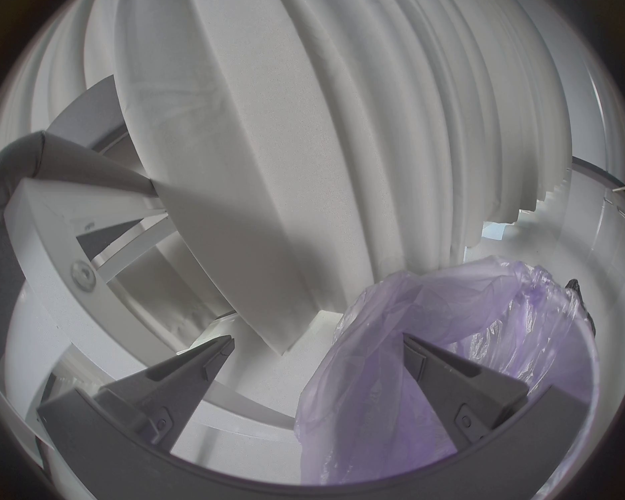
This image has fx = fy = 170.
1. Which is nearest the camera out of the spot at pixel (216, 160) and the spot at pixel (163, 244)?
The spot at pixel (216, 160) is closest.
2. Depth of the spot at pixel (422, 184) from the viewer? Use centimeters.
Estimated at 24.5 cm.
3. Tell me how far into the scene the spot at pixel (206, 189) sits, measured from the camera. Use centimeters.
The camera is 21.5 cm from the spot at pixel (206, 189).
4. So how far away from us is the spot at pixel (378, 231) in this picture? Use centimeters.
Close to 33.4 cm.
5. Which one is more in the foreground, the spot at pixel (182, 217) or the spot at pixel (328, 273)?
Closer: the spot at pixel (182, 217)
